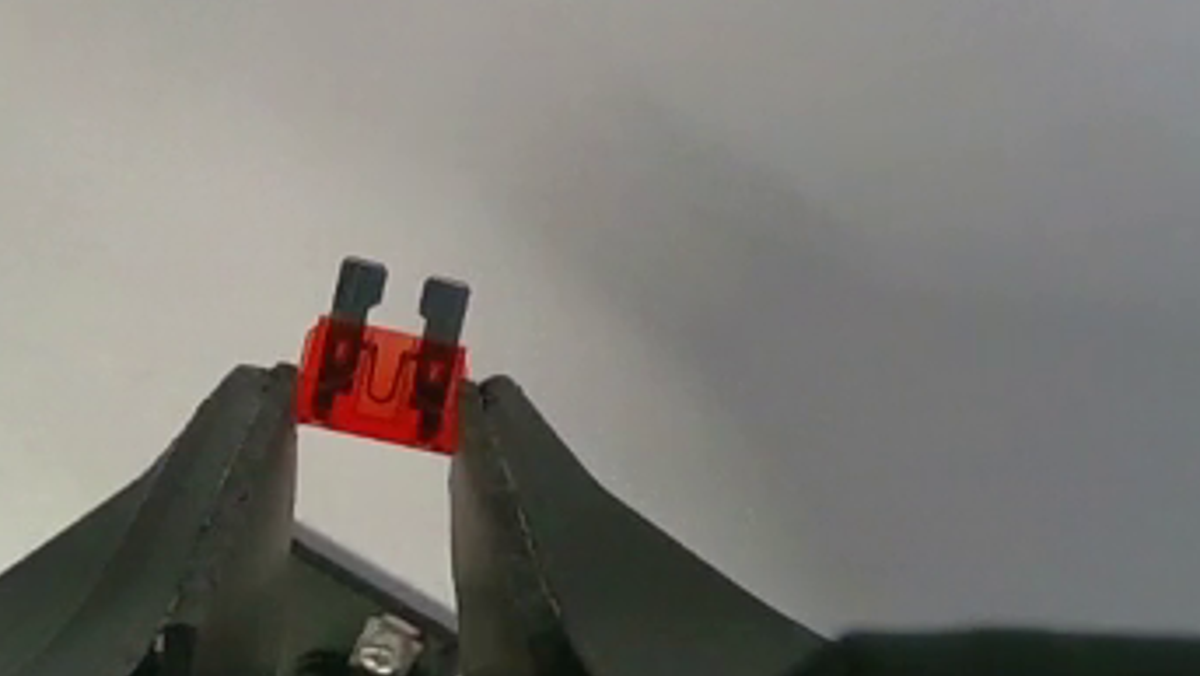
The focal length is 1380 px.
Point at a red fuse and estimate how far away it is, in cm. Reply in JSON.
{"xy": [376, 383], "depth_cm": 14.9}
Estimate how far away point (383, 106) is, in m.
0.217
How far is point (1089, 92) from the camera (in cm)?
19.9
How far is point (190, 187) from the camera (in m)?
0.221
